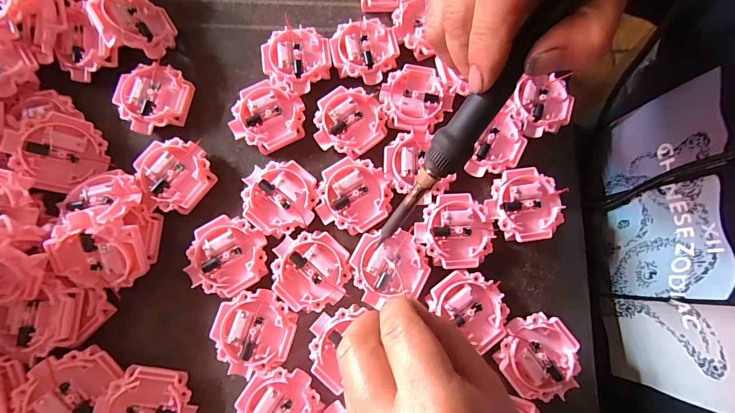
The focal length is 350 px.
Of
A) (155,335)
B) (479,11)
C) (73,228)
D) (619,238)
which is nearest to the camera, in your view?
(479,11)

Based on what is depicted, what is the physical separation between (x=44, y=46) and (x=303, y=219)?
0.734 ft

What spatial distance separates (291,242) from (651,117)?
0.900 feet

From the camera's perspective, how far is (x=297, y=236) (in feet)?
0.80

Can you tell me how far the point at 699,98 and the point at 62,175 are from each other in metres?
0.42

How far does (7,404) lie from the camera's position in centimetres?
19.7

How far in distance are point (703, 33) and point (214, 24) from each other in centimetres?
34.6

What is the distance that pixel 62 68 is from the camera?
26.5 cm

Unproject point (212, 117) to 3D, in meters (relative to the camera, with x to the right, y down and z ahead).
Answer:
(-0.121, -0.069, 0.274)

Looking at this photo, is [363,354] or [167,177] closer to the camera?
[363,354]

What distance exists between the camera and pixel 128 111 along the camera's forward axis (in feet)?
0.85

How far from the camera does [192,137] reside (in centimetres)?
27.1

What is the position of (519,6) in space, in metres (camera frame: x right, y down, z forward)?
(0.061, -0.080, 0.140)

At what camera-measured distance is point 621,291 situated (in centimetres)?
27.5

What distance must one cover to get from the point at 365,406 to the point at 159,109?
24.8 cm

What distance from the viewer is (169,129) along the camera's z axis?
0.27 meters

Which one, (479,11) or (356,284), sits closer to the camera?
(479,11)

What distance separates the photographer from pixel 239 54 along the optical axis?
0.937ft

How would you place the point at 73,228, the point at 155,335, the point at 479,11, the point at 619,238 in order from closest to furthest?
the point at 479,11
the point at 73,228
the point at 155,335
the point at 619,238

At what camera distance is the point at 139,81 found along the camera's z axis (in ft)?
0.86

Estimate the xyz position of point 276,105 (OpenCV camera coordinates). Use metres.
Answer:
(-0.068, -0.076, 0.263)

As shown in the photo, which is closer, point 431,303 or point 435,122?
point 431,303

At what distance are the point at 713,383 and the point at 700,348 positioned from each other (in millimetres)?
19
